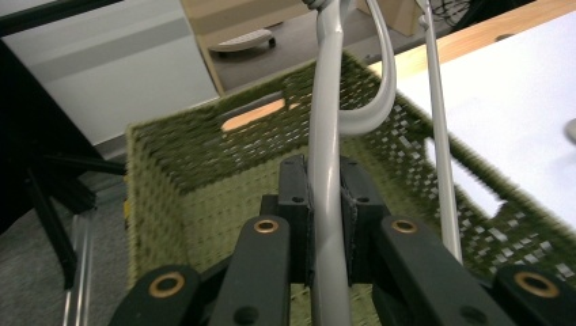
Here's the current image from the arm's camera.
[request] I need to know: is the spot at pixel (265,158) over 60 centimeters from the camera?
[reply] no
